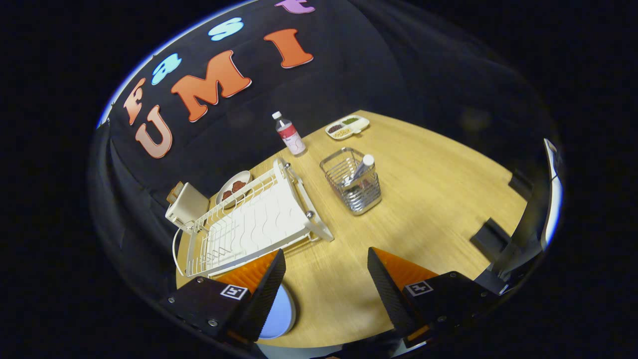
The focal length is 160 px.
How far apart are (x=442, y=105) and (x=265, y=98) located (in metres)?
0.850

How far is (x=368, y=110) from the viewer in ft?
2.400

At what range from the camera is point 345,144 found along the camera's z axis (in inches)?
19.79

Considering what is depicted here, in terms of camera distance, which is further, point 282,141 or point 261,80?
point 282,141

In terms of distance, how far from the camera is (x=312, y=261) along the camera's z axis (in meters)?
0.239

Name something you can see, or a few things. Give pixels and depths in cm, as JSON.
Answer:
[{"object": "tabletop", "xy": [438, 199], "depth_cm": 22.7}, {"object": "basket", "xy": [354, 185], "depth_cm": 22.6}]

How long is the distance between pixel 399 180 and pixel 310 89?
59.3 centimetres

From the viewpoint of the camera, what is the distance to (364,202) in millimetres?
257

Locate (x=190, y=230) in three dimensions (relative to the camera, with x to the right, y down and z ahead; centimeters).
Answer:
(-53.3, 20.3, 46.7)

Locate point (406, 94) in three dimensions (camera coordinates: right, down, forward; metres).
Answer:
(0.471, -0.591, 0.689)

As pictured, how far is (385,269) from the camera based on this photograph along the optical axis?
9.6cm

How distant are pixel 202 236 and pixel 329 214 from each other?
0.500m

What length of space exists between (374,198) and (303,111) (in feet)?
1.935

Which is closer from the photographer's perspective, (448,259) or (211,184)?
(448,259)

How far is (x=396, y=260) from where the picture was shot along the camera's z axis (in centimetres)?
10.7

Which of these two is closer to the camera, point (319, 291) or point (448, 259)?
point (448, 259)

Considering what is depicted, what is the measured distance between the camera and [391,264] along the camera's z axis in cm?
10.1

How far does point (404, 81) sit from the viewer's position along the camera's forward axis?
622 millimetres
